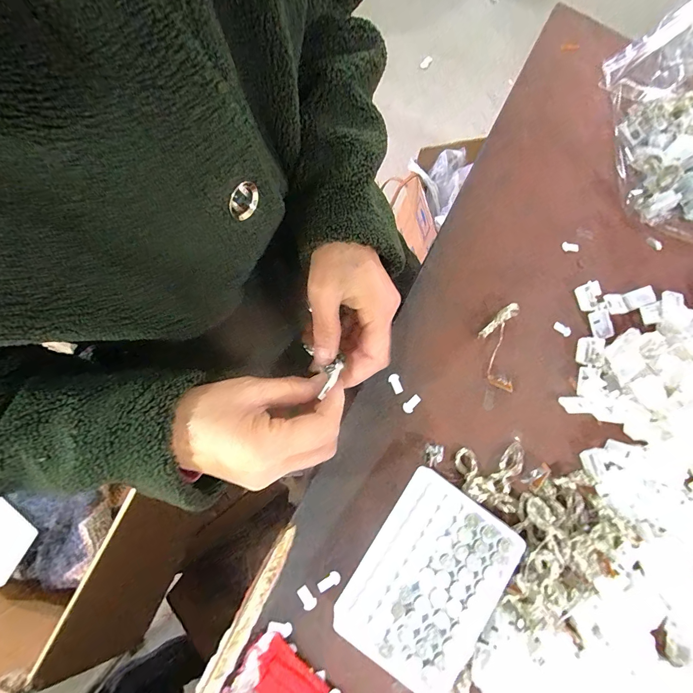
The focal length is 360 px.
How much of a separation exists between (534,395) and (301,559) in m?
0.252

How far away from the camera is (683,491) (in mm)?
312

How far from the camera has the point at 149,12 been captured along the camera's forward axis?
5.56 inches

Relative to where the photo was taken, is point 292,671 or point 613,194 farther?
point 613,194

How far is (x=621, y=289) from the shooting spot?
1.183 feet

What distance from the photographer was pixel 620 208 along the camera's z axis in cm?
37.6

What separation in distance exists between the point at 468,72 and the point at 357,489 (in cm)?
170.3

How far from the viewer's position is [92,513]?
0.563 m

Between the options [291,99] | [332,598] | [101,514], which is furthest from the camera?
[101,514]

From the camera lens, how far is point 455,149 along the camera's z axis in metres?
0.874

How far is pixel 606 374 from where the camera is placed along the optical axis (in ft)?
1.085

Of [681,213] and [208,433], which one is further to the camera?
[681,213]

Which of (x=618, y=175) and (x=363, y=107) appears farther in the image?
(x=618, y=175)

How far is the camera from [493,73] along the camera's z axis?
1361mm

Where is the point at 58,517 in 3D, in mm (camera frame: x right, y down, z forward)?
(-443, 263, 548)

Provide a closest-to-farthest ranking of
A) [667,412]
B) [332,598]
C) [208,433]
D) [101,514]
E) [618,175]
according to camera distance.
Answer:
[208,433] < [332,598] < [667,412] < [618,175] < [101,514]

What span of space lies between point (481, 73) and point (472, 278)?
4.846 feet

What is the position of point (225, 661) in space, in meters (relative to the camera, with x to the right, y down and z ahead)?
(-0.090, 0.234, 0.265)

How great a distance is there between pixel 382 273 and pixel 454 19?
1.793 metres

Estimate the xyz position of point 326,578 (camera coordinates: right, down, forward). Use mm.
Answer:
(-16, 186, 285)

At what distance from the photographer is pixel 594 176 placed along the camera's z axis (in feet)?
1.276

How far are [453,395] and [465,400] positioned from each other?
0.012 meters

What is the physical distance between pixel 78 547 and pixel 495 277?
700 mm
